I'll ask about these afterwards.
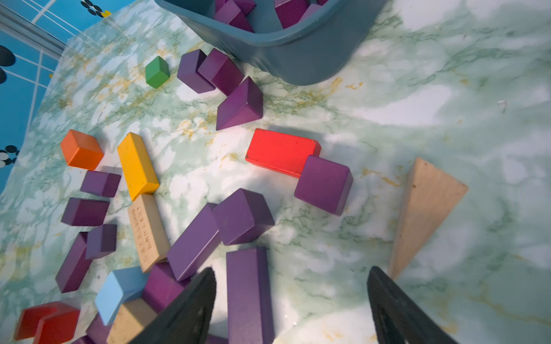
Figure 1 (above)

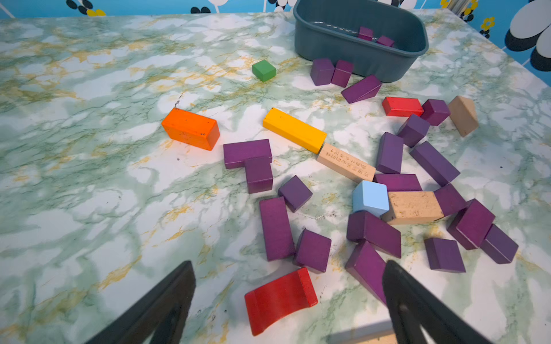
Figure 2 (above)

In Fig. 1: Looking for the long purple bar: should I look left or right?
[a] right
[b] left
b

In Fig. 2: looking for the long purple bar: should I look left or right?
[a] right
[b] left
a

